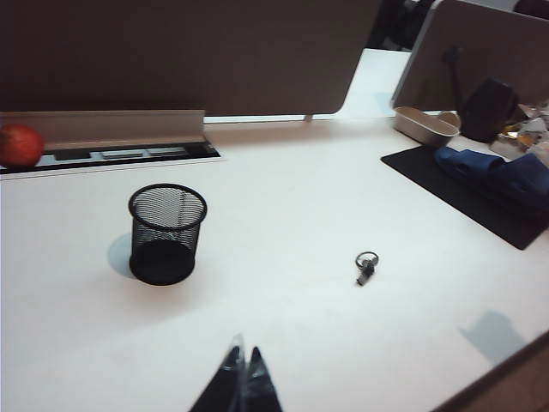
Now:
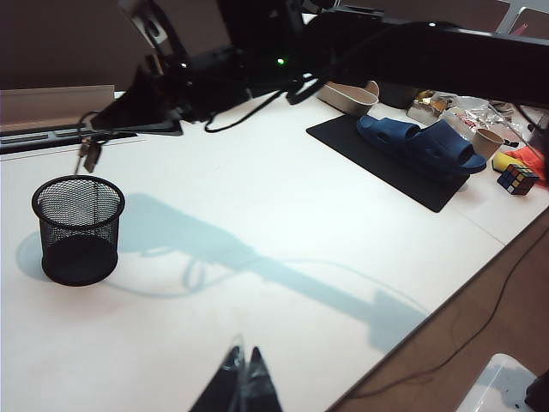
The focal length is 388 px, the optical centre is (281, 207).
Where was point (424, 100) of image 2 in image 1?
[510, 134]
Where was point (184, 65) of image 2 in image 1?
moved
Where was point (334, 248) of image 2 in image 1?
[406, 277]
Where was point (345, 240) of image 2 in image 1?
[417, 270]
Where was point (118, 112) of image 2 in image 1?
moved
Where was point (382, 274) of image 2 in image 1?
[457, 309]
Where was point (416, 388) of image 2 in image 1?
out of view
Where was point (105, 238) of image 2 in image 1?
[185, 244]
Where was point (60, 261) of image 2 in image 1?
[145, 260]
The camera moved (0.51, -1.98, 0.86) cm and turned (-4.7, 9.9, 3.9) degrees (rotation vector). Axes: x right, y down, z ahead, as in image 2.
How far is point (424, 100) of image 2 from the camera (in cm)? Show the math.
Match in image 1: (510, 134)
Lens distortion: small
Corrected for the turn = (510, 134) rotated by (4.7, -9.9, -3.9) degrees = (425, 95)
Parallax in y = 95 - 100 = -5 px, too small to triangulate
Depth by eye: about 128.6 cm
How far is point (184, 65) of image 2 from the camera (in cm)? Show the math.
Match in image 1: it moved, so can't triangulate
Depth by eye: about 36.6 cm
